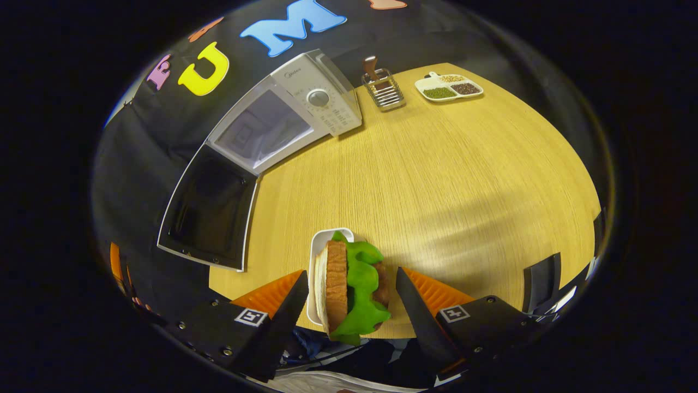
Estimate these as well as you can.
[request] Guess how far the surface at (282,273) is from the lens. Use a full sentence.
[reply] The camera's distance to the surface at (282,273) comes out to 297 mm.
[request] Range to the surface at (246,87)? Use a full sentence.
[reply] The image puts the surface at (246,87) at a depth of 488 mm.
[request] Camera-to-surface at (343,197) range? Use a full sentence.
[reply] The camera sees the surface at (343,197) at a depth of 310 mm.
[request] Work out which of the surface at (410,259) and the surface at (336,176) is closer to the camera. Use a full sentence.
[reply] Of the surface at (336,176) and the surface at (410,259), the one nearer the lens is the surface at (410,259).
